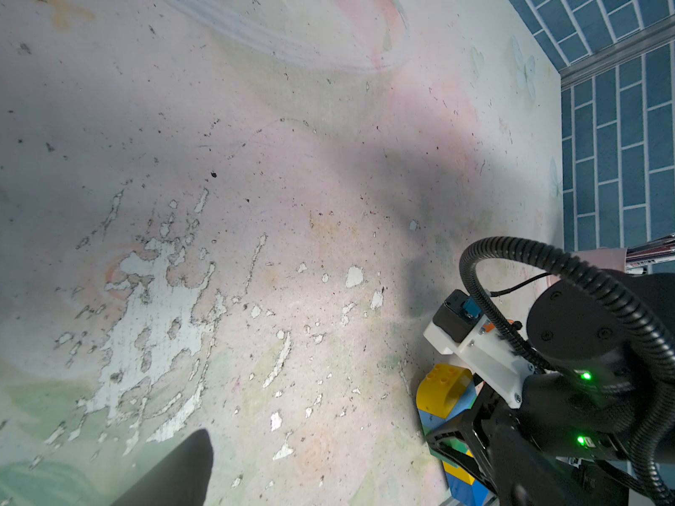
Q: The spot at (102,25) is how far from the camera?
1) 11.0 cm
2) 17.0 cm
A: 2
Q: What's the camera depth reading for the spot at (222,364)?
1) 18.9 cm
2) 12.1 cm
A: 1
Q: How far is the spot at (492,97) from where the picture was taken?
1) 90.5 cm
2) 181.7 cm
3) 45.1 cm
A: 3
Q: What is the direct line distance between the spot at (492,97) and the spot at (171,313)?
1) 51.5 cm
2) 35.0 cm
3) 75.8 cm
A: 1
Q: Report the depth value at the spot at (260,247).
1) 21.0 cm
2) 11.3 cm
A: 1
